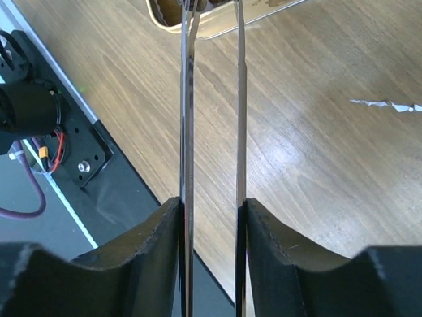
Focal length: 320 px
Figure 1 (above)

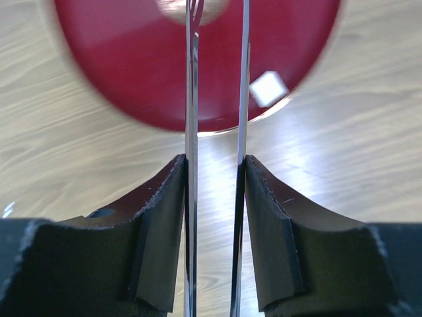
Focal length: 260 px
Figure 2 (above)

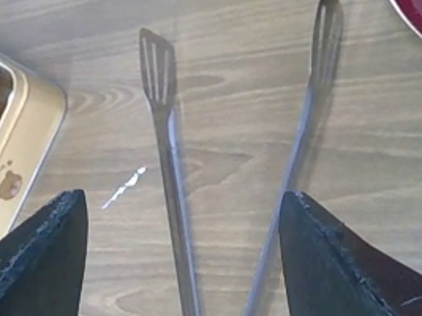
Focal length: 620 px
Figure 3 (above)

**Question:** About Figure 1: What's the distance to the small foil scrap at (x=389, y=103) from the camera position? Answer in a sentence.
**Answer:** By my estimate, the small foil scrap at (x=389, y=103) is 23 centimeters from the camera.

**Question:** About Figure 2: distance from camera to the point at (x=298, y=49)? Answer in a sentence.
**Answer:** The depth of the point at (x=298, y=49) is 28 centimeters.

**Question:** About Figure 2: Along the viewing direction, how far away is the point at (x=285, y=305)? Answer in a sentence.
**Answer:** The point at (x=285, y=305) has a depth from the camera of 7 centimeters.

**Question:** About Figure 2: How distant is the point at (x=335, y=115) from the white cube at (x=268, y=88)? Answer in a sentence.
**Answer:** A straight line from the white cube at (x=268, y=88) to the point at (x=335, y=115) would be 8 centimeters long.

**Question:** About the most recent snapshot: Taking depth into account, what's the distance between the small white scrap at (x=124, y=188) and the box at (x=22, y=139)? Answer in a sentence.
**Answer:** A straight line from the small white scrap at (x=124, y=188) to the box at (x=22, y=139) would be 10 centimeters long.

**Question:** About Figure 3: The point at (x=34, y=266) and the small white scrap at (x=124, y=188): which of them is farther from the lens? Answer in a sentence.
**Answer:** Comparing the small white scrap at (x=124, y=188) and the point at (x=34, y=266), the more distant object is the small white scrap at (x=124, y=188).

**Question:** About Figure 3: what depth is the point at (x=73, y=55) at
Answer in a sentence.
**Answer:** The point at (x=73, y=55) sits 56 centimeters from the camera.

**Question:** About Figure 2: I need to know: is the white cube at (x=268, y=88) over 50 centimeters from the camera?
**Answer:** no

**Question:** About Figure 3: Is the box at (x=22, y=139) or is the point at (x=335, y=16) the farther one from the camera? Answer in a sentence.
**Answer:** Looking at the box at (x=22, y=139) and the point at (x=335, y=16), the one further back is the box at (x=22, y=139).

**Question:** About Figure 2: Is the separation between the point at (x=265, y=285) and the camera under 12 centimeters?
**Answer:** yes

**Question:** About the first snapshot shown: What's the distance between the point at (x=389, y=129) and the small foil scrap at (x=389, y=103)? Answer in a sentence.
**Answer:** The real-world distance between the point at (x=389, y=129) and the small foil scrap at (x=389, y=103) is approximately 2 centimeters.

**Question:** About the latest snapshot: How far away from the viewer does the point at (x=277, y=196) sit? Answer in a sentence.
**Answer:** The depth at the point at (x=277, y=196) is 42 centimeters.

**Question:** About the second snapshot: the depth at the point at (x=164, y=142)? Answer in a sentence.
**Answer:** The depth at the point at (x=164, y=142) is 31 centimeters.

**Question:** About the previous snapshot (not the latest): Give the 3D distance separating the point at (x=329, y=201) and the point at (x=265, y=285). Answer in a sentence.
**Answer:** Measured point to point, the point at (x=329, y=201) and the point at (x=265, y=285) are 25 centimeters apart.

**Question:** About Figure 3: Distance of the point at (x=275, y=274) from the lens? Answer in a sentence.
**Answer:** From the lens, the point at (x=275, y=274) is about 40 centimeters away.

